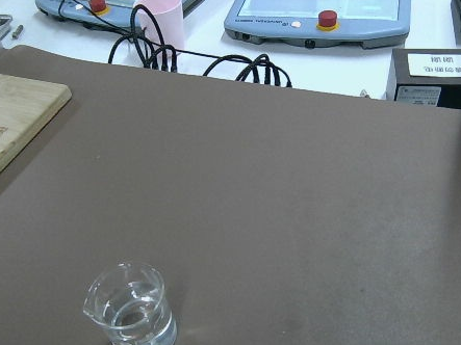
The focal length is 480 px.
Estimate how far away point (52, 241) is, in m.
0.418
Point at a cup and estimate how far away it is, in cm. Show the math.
Location: (143, 339)
Edges: (108, 336), (163, 289)
Size in the image = √((163 − 108)² + (336 − 289)²) = 72 px
True size ≈ 4.6 cm
Depth = focal length × true size / size in the image = 480 × 4.6 / 72 = 30.7 cm
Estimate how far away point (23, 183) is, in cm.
47.0
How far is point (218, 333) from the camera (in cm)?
34.9
